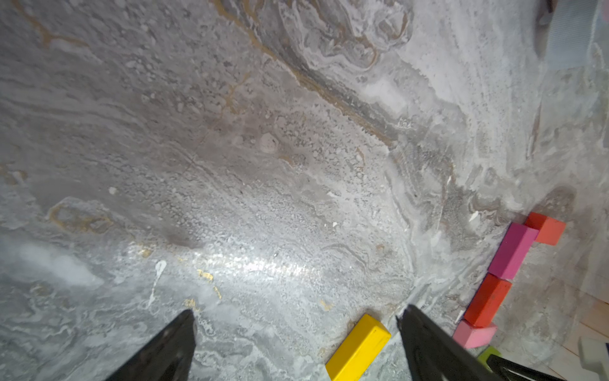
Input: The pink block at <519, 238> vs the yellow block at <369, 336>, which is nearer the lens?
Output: yellow block
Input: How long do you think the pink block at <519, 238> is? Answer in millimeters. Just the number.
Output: 60
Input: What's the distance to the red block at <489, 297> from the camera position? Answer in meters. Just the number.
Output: 0.247
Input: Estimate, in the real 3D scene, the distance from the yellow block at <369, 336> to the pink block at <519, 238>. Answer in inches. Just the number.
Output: 7.9
